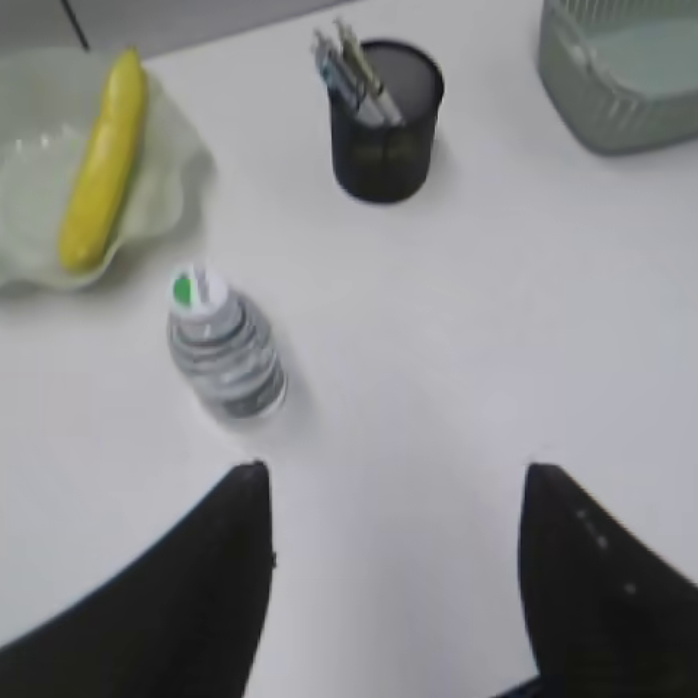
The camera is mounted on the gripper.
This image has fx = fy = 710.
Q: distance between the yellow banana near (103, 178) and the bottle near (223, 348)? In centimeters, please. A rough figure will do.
About 22 centimeters.
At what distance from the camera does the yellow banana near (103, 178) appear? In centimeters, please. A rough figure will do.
About 51 centimeters.
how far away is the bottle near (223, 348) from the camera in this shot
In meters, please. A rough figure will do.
About 0.37 meters.
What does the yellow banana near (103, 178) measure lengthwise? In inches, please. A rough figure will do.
About 7 inches.
